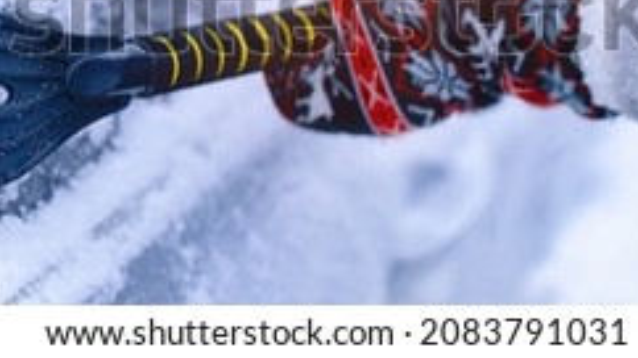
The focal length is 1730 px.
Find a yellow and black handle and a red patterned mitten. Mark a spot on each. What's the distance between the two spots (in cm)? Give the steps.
Yellow and black handle: pixel (201, 53), depth ≈ 101.6 cm
Red patterned mitten: pixel (438, 38), depth ≈ 105.7 cm
Offset in the image plane ≈ 14.2 cm
Depth offset = 105.7 - 101.6 = 4.1 cm
Distance = sqrt(offset in the image plane^2 + depth offset^2) = sqrt(14.2^2 + 4.1^2) = 14.8 cm
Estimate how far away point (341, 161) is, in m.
1.320
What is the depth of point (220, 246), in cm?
114.1
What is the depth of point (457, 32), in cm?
105.7
